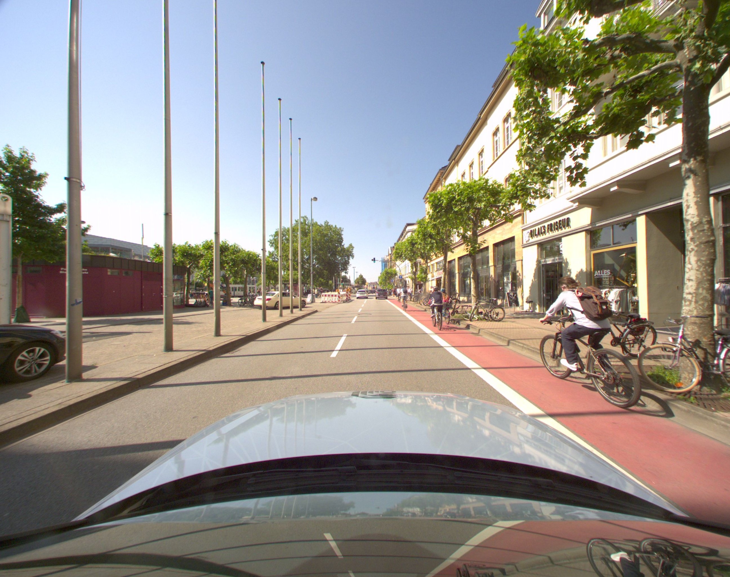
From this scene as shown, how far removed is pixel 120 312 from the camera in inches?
640

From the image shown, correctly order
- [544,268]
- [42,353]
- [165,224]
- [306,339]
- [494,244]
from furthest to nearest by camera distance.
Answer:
[494,244], [544,268], [306,339], [165,224], [42,353]

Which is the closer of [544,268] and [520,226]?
[544,268]

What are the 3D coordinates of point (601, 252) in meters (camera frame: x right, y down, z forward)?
(9.93, -1.47, 11.70)

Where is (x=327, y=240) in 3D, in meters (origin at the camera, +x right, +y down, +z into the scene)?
(-9.60, -10.29, 61.44)

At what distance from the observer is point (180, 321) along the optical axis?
491 inches

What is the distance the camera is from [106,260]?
50.4 feet

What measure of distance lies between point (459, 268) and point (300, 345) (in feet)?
80.6

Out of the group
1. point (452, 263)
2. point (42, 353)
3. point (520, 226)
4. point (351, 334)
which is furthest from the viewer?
point (452, 263)

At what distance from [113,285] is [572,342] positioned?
840 inches

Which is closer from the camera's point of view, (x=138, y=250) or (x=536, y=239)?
(x=536, y=239)

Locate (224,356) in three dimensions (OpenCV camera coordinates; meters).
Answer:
(-3.47, 1.64, 6.51)

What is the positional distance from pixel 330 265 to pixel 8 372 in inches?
2212

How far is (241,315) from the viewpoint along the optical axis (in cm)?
1541

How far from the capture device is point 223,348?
7.15 m

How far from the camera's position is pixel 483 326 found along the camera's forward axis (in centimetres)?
1010

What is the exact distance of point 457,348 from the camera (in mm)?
6912

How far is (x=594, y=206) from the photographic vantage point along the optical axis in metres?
11.1

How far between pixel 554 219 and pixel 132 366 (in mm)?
16964

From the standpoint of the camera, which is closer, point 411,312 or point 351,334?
point 351,334

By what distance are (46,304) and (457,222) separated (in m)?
21.5

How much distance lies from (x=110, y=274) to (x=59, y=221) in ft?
12.4

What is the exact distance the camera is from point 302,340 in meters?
8.30
